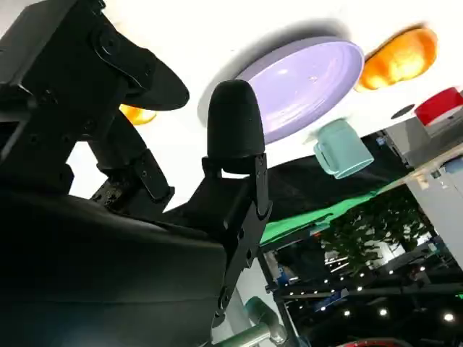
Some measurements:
Ignore everything else; how wide is the roll located at (397, 58)? [millimeters] A rough figure will do. Answer in a sentence. Answer: Edge to edge, the roll located at (397, 58) spans 55 mm.
Which is nearer in depth, the mug located at (340, 147) or the roll located at (397, 58)? Answer in a sentence. Answer: In the depth comparison of the mug located at (340, 147) and the roll located at (397, 58), the closer one is the roll.
For this image, determine the depth of the plate located at (304, 80). [millimeters] A rough figure will do. Answer in a sentence. Answer: The plate located at (304, 80) lies at roughly 344 mm from the camera.
